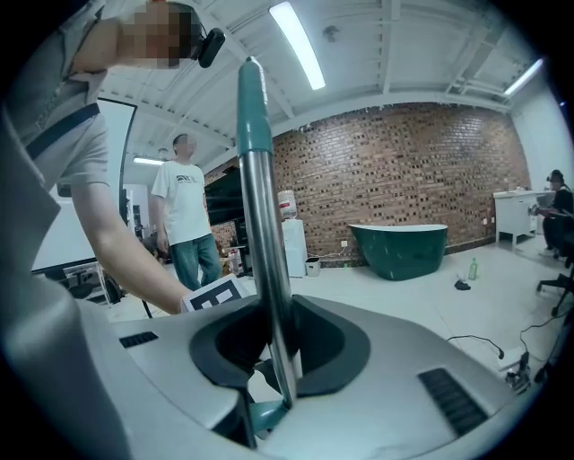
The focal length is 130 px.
Looking through the camera, point 328,107 is about 1.70 m away.
Looking through the camera, point 314,278 is about 1.74 m away.
Looking through the camera, point 346,287 is about 1.35 m away.
Looking through the camera, point 371,179 is about 1.63 m away.
